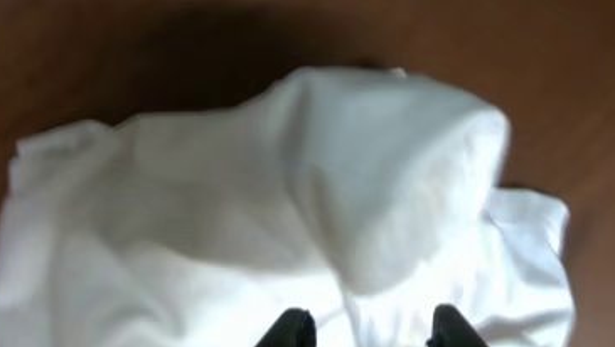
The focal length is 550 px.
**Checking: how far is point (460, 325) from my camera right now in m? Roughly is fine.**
0.08 metres

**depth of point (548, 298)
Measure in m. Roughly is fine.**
0.25 metres

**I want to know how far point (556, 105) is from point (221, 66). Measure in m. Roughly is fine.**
0.17 metres

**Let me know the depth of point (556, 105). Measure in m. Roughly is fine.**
0.27 metres

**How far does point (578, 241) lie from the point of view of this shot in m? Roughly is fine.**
0.26 metres

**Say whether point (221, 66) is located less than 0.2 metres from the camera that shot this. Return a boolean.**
false

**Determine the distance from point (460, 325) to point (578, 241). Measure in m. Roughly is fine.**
0.21 metres

